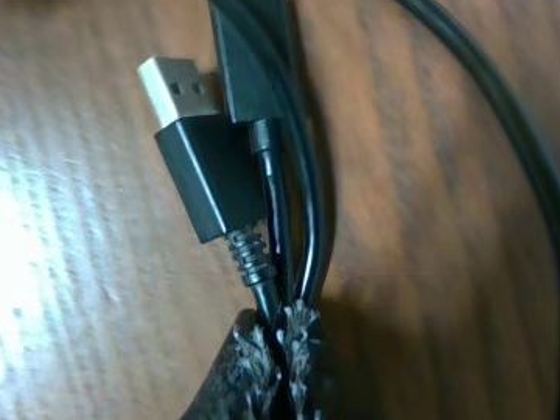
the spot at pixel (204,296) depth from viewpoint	10 centimetres.
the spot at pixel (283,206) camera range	10 centimetres.
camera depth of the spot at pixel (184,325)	10 centimetres.
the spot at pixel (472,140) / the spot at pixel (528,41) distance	3 centimetres.
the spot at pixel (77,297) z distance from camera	10 centimetres.
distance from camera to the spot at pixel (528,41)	11 centimetres.
